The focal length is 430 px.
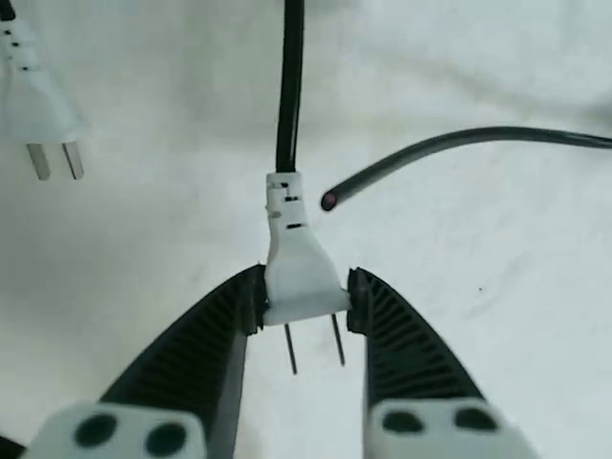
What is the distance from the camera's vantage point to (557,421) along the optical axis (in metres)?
0.212

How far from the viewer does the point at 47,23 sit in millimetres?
149

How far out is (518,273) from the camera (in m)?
0.182

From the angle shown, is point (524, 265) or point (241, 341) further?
point (524, 265)

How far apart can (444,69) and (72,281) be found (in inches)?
6.70

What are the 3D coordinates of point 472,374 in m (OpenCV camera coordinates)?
(0.080, 0.070, 0.202)

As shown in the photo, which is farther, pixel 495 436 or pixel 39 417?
pixel 39 417

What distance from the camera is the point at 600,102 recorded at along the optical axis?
6.17 inches

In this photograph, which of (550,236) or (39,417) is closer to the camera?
(550,236)

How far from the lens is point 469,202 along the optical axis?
17.1 centimetres

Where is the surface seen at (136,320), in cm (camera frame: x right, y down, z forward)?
(-7.3, 4.3, 19.3)

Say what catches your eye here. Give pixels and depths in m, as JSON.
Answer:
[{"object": "white two-prong plug", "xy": [297, 259], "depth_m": 0.126}]

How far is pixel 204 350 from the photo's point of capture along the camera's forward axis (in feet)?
0.317

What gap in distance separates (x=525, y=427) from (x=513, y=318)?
0.215ft

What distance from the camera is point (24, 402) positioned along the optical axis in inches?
8.29

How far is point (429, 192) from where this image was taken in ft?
0.557

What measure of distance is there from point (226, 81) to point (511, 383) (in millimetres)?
183

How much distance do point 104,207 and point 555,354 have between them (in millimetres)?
205
